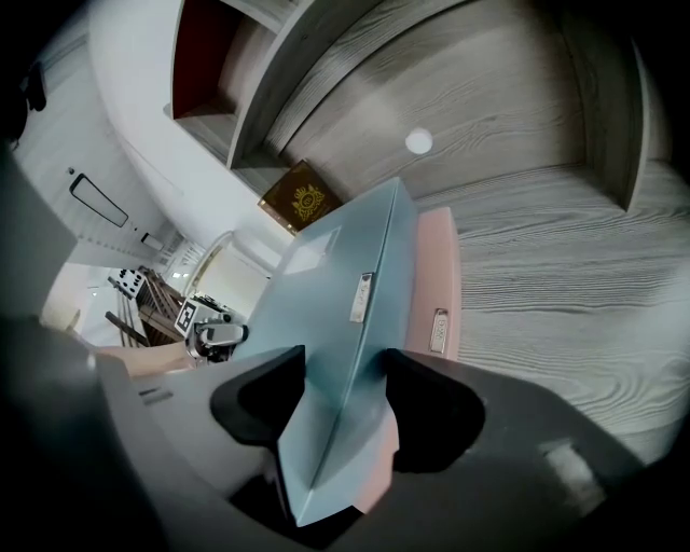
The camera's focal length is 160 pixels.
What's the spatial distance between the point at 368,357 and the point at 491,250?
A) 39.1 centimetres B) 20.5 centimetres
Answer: B
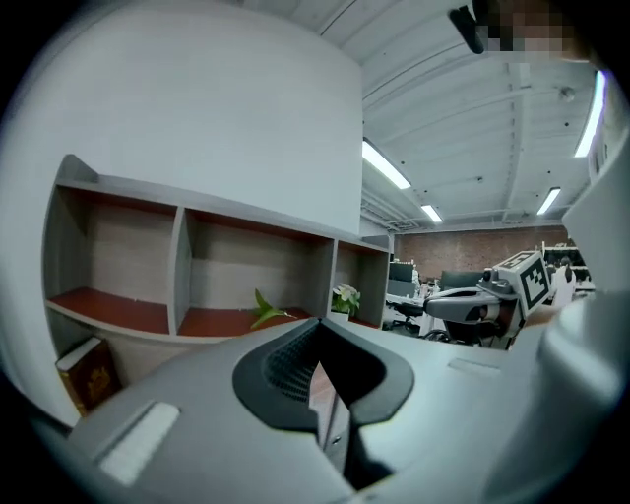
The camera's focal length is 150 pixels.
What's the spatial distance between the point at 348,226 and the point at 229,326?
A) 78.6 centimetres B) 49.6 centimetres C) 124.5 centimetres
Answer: B
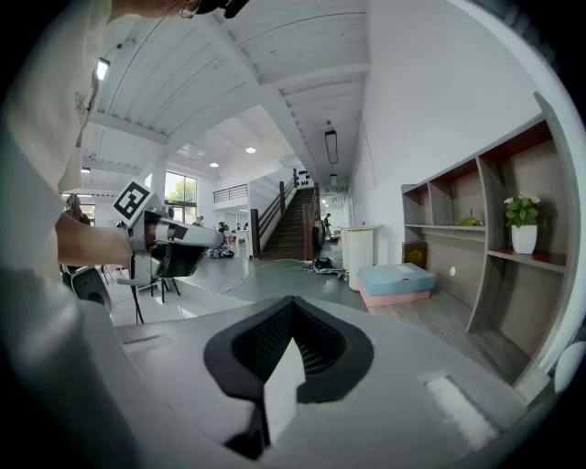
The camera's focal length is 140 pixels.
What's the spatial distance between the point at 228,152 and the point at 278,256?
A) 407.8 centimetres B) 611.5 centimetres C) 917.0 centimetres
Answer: A
